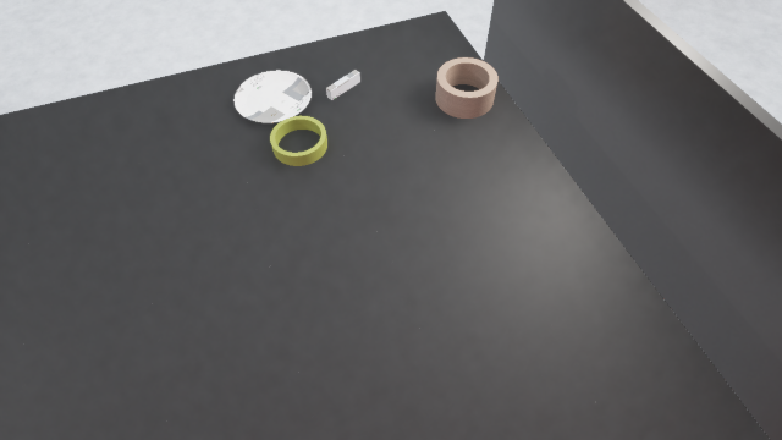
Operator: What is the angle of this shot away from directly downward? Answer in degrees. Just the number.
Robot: 35
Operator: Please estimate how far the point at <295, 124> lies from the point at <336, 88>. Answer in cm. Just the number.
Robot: 10.6
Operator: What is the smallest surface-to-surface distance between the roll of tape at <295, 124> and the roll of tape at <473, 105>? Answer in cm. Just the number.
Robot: 20.9
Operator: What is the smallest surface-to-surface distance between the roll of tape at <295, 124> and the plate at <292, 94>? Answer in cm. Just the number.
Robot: 1.4
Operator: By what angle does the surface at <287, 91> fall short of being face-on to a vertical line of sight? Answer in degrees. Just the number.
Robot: 0
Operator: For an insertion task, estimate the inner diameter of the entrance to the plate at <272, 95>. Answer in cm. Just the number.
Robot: 13.2
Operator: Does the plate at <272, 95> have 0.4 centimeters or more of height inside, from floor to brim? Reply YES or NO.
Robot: YES
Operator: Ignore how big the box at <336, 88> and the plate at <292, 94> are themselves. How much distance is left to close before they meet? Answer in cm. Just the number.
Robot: 2.8
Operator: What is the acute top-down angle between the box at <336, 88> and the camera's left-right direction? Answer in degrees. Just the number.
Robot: 45
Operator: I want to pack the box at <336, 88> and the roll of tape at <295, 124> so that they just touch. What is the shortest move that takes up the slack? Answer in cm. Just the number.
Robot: 7.2
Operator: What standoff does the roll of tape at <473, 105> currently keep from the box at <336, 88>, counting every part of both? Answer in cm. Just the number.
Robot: 14.3
